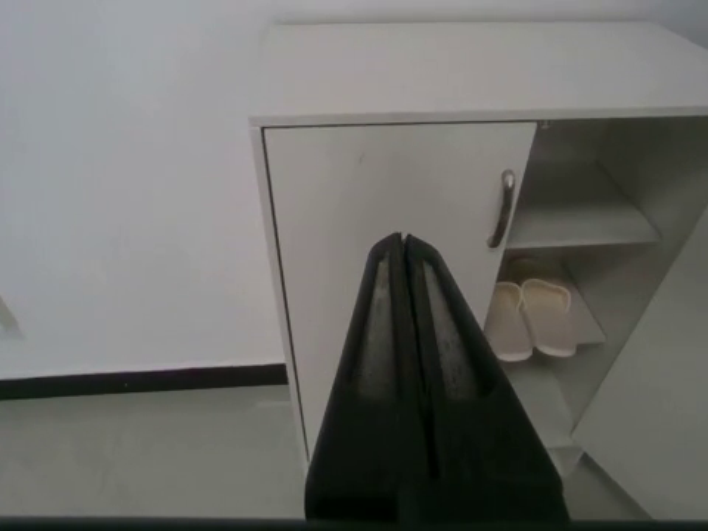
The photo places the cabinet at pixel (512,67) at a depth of 477 mm.
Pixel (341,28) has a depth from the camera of 578 mm.
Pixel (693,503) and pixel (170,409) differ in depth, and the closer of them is pixel (693,503).
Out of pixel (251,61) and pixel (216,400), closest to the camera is pixel (251,61).
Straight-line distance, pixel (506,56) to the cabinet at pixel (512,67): 28 mm.
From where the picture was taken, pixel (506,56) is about 498 mm away.
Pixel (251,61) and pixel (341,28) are 134 mm apart.
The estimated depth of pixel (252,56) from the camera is 634 mm.
